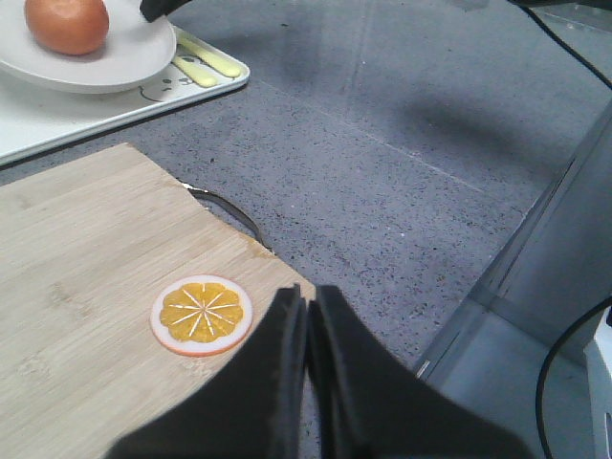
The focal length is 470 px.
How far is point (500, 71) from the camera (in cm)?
67.7
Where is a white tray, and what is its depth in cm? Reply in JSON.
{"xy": [41, 119], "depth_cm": 43.9}
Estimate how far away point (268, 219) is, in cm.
37.3
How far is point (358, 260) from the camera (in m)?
0.35
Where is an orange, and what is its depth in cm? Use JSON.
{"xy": [203, 313], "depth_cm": 27.4}
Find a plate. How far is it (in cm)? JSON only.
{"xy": [139, 48], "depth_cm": 50.4}
